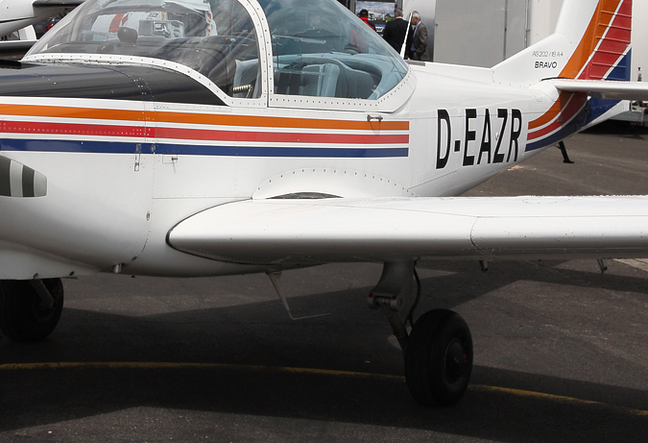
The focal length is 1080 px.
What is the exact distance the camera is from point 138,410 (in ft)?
18.1

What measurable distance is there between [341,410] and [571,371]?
1.63 meters

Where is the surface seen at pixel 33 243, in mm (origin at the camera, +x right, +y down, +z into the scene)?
(-1353, 108, 4927)

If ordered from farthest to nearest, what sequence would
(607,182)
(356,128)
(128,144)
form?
1. (607,182)
2. (356,128)
3. (128,144)

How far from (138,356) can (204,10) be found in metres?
2.12

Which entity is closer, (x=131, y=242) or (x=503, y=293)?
(x=131, y=242)

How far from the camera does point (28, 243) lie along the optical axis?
492 centimetres

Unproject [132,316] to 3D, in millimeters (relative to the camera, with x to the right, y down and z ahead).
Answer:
(-1314, 654, 7352)

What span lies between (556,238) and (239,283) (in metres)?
3.97

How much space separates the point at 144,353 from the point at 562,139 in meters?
4.30

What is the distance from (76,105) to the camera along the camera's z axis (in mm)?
4884

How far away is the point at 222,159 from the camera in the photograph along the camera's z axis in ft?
18.5

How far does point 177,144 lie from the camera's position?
5.38 meters

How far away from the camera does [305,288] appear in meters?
8.50

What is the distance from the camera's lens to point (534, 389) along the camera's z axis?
6.33m

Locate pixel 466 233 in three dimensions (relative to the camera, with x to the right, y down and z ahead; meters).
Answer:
(0.65, 0.05, 5.14)

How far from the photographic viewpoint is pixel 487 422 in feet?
18.9

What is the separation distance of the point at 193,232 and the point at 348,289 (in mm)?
3359

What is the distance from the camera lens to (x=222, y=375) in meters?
6.24

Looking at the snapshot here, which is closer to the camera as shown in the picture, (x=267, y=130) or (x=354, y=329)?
(x=267, y=130)

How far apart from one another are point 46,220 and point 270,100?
1.53m

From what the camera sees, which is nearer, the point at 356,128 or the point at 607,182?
the point at 356,128

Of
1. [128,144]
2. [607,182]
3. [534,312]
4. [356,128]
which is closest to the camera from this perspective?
[128,144]
